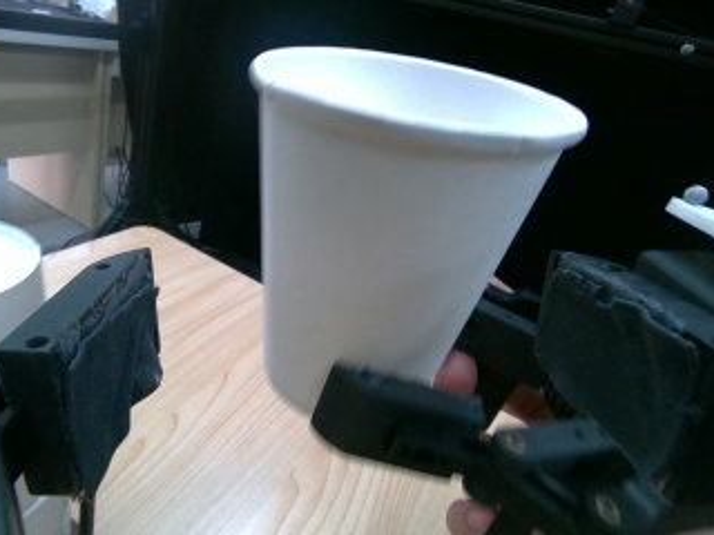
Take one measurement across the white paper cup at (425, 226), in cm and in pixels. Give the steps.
True size ≈ 9.7 cm
Endpoints: (416, 59), (433, 373)
Size in pixels = sqrt((433 - 416)^2 + (373 - 59)^2) = 314 px
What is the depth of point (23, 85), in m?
1.466
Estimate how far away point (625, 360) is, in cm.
7.5
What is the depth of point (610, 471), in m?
0.122
